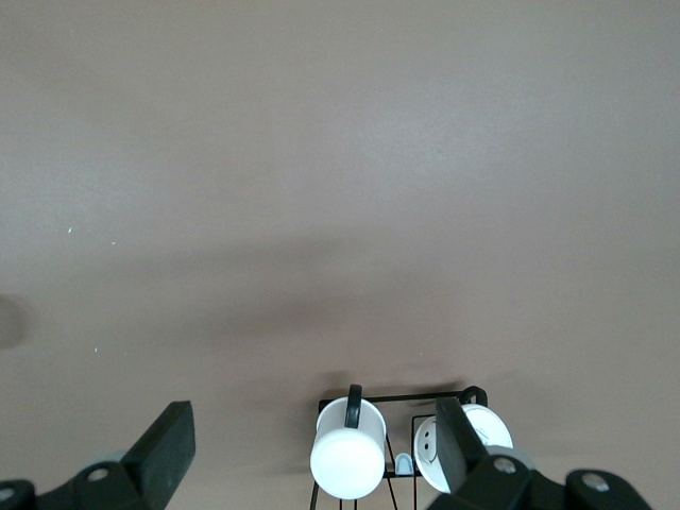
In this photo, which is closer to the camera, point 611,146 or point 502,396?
point 611,146

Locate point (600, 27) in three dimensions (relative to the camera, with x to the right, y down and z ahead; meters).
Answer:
(0.326, -0.290, 0.514)

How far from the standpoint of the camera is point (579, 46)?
1.704 ft

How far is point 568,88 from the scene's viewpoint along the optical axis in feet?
1.735

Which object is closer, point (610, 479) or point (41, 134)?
point (610, 479)

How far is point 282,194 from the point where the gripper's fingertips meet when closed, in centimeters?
44.1

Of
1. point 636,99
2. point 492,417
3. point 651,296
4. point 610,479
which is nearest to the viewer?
point 610,479

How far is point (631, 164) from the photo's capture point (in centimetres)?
54.0

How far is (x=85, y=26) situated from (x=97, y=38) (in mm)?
22

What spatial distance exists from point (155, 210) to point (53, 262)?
7.15 inches

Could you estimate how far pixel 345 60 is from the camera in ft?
1.764

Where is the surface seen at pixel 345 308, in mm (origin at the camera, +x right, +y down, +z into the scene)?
(5, 75, 596)

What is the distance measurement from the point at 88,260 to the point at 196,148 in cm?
23.6

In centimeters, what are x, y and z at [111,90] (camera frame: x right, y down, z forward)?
(-31.9, -22.9, 56.1)

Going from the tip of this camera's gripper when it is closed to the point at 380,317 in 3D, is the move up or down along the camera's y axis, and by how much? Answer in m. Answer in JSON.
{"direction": "down", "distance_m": 0.028}

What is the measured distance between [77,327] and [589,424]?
2.580 feet

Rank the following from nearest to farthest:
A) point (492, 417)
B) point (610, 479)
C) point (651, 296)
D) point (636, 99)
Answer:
point (610, 479) → point (492, 417) → point (636, 99) → point (651, 296)

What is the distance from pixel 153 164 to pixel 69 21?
21.3 centimetres

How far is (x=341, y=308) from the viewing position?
59.7 cm

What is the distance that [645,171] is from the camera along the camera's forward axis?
0.541 metres

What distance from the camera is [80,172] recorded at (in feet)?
1.913

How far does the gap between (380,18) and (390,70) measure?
0.065 metres

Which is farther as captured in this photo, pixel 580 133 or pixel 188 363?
pixel 188 363

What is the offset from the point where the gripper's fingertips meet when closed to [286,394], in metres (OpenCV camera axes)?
(-0.075, 0.150, 0.460)

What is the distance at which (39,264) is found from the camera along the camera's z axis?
610 millimetres

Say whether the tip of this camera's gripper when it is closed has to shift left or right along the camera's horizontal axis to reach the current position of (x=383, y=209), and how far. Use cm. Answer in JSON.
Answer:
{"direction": "right", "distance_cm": 6.6}

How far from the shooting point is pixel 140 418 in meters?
0.644
